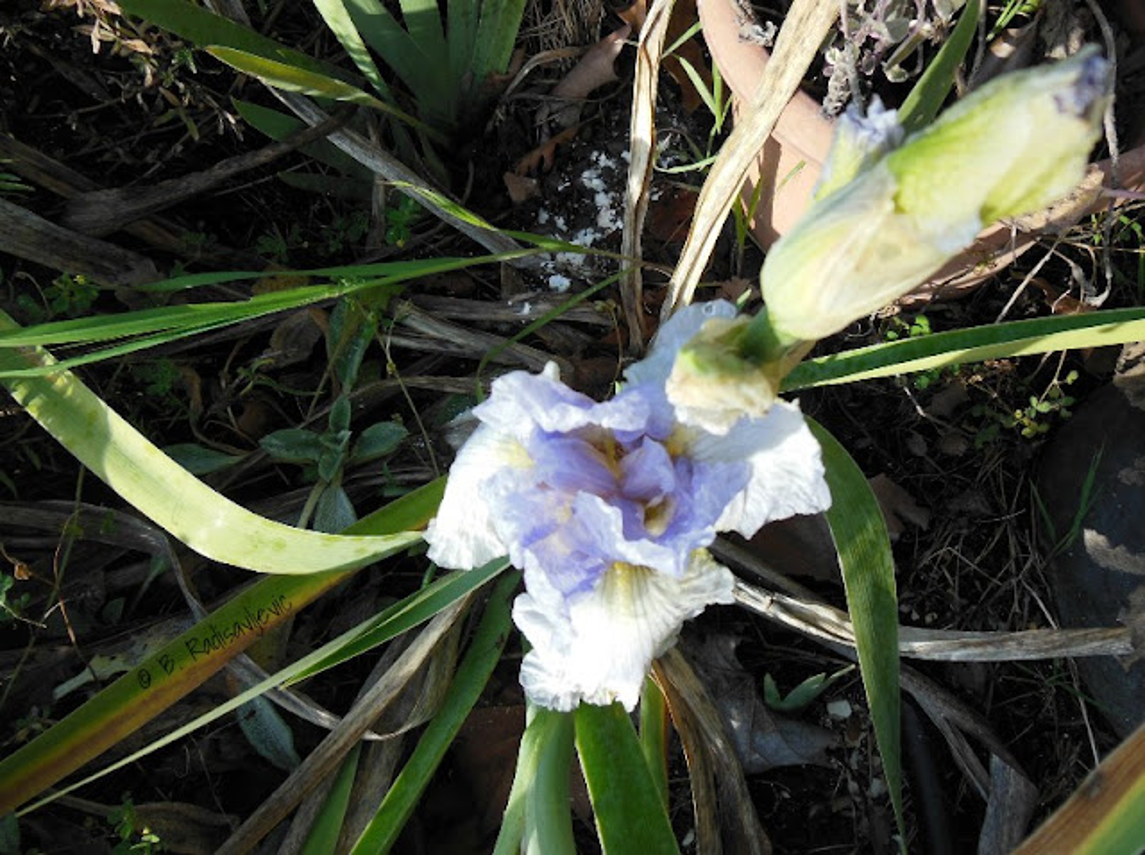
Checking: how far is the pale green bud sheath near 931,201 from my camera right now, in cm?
28.4 cm
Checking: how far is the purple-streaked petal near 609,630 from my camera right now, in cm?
38.8 cm
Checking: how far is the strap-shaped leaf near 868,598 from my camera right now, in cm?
42.0 cm
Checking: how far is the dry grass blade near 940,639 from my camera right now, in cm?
47.6 cm
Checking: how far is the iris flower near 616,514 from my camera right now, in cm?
36.8 cm
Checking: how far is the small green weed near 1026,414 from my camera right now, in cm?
55.8 cm
